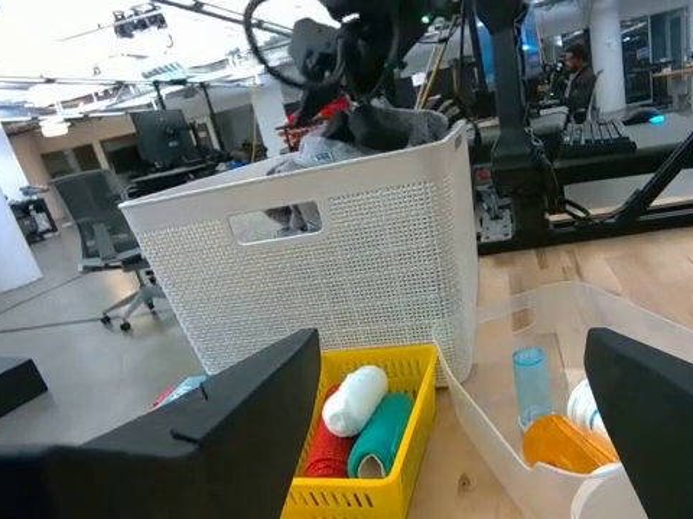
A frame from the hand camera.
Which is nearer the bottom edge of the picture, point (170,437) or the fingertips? point (170,437)
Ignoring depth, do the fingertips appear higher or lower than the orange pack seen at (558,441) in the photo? higher
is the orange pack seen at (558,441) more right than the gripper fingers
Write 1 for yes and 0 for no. 1
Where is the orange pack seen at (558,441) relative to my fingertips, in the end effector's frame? right: 7.6 cm, down: 13.9 cm, forward: 12.8 cm
